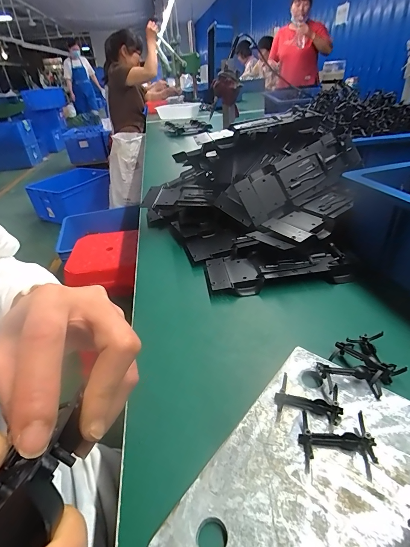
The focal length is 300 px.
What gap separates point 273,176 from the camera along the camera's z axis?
454 millimetres

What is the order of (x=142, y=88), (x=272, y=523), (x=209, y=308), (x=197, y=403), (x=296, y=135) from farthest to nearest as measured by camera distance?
(x=142, y=88), (x=296, y=135), (x=209, y=308), (x=197, y=403), (x=272, y=523)

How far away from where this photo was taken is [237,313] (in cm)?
35.5

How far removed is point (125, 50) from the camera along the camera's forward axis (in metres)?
2.198

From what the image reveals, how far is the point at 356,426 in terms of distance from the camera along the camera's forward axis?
23.0 centimetres

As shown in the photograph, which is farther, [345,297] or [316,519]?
[345,297]

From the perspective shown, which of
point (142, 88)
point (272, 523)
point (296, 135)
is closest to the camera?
point (272, 523)

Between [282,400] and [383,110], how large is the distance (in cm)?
69.1

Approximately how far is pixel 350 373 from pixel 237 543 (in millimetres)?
149

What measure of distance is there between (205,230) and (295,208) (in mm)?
148

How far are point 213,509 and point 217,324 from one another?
177 millimetres

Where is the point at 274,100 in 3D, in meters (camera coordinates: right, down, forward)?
(0.310, -0.776, 1.336)

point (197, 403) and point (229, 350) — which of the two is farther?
point (229, 350)

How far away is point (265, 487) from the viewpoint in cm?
19.8

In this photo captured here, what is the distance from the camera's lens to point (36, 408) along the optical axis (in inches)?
4.70

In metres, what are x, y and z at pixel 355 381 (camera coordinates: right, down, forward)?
(0.131, 0.094, 0.259)

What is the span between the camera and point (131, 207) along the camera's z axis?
83.26 inches

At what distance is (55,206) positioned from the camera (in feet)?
8.368

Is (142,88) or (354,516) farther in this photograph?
(142,88)

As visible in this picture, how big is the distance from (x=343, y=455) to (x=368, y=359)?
8.6 centimetres

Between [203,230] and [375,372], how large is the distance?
12.80 inches

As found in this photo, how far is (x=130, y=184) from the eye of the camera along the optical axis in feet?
6.731

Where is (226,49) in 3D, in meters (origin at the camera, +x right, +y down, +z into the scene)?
(0.153, -1.577, 2.100)
